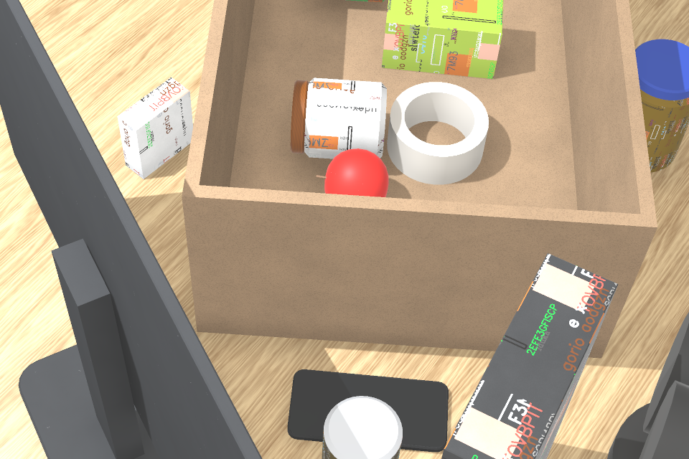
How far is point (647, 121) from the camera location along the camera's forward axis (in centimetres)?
125.8

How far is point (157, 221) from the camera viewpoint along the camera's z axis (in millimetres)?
1263

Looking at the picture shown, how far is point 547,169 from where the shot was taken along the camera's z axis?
4.339 ft

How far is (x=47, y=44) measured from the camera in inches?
55.37

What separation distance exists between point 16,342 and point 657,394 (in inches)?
23.81

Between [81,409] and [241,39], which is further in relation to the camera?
[241,39]

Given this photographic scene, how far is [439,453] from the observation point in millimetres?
1120

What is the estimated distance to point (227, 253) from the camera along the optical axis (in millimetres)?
1074

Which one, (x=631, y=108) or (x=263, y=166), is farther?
(x=263, y=166)

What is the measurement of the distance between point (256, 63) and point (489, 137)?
0.930 ft

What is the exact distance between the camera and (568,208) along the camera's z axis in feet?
4.239

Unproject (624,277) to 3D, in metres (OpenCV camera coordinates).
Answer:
(0.249, 0.043, 1.072)

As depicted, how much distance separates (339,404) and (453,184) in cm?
37.4

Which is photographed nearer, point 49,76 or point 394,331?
point 49,76

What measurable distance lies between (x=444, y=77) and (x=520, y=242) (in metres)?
0.408

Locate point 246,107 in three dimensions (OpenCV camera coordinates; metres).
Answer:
(-0.110, -0.137, 1.357)

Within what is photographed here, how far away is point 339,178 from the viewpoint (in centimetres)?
122.5

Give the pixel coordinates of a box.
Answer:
(156, 128)
